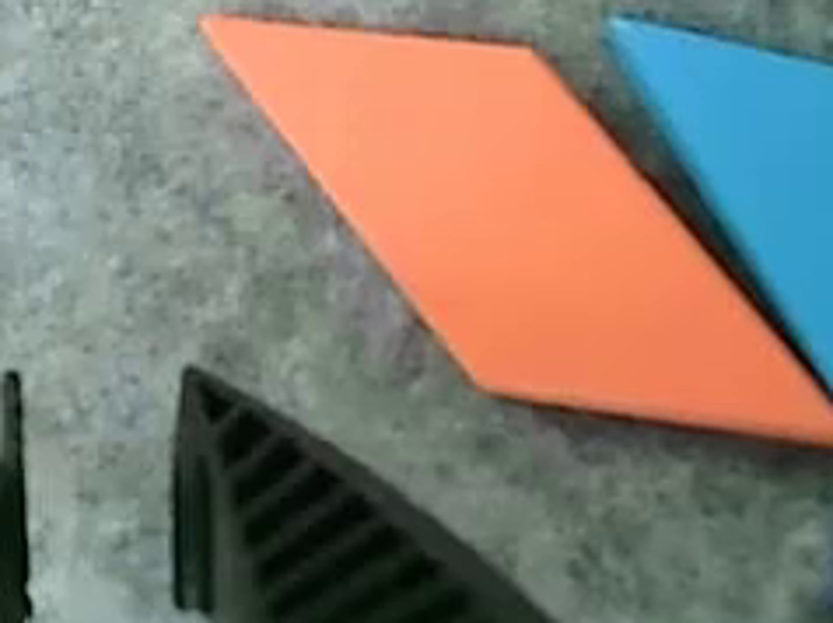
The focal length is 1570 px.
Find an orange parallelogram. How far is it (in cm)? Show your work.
Location: (519, 229)
Edge pixels: (423, 321), (621, 154)
Span in the image = √((621 − 423)² + (321 − 154)²) = 259 px
True span ≈ 2.5 cm
Depth = focal length × true span / span in the image = 1570 × 2.5 / 259 = 15.2 cm
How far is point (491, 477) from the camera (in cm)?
15.5
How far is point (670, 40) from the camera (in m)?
0.152
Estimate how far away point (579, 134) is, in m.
0.152
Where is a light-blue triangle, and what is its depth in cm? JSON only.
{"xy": [820, 162], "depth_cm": 14.7}
